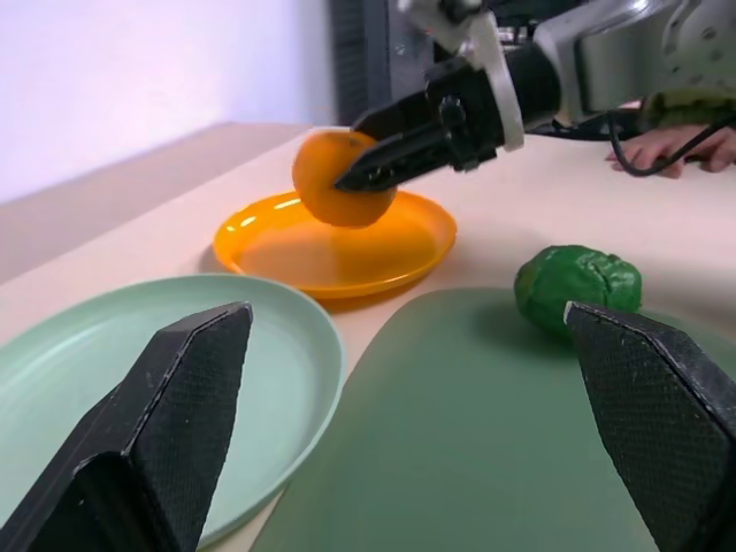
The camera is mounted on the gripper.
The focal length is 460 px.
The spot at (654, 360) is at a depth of 7 centimeters.
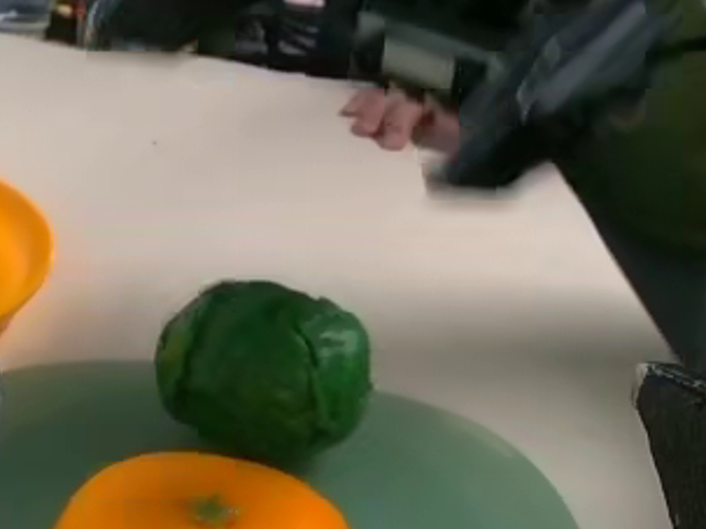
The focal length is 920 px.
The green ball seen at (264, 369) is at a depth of 25 centimeters.
